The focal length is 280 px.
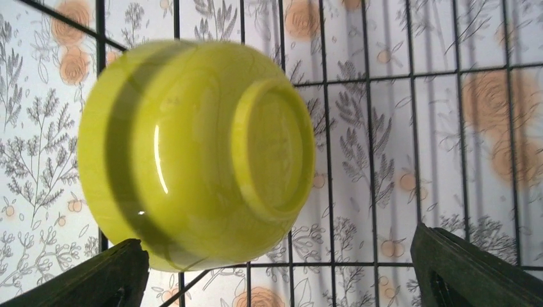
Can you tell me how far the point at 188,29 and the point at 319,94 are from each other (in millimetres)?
118

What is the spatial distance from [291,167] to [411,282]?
5.11 inches

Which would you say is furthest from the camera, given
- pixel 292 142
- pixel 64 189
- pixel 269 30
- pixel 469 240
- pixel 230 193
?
pixel 64 189

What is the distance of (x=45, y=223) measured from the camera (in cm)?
23.7

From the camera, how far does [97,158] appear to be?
10.1 cm

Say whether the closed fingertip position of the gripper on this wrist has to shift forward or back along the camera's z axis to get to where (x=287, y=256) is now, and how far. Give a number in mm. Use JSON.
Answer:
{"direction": "forward", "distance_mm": 104}

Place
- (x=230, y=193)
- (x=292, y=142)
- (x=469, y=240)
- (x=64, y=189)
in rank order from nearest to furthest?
(x=230, y=193) → (x=292, y=142) → (x=469, y=240) → (x=64, y=189)

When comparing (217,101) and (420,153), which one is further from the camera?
(420,153)

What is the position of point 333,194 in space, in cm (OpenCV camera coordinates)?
(4.3, 2.8, 19.6)

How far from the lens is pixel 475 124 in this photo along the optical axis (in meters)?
0.18

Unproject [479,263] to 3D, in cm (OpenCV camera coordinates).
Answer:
(5.0, 2.6, 6.6)

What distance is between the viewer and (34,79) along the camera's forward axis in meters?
0.24

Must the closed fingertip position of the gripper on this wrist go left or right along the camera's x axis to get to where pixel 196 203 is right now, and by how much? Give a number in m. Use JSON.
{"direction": "left", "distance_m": 0.028}

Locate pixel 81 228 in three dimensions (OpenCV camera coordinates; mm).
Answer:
(-162, 61, 230)

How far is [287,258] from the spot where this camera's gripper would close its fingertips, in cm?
11.3

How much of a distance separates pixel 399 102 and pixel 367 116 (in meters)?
0.02

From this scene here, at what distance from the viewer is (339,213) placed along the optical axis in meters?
0.19

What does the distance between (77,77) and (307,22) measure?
200 mm

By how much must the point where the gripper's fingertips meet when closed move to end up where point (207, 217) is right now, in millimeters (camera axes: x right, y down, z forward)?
(-25, -12, 2)

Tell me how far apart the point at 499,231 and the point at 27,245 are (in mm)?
368

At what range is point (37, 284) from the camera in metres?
0.24

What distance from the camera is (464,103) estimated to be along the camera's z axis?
0.600ft

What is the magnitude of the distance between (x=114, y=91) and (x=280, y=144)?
69mm

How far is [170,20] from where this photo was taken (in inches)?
8.77

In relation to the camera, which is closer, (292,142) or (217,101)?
(217,101)

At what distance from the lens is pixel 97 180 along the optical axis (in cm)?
10.2
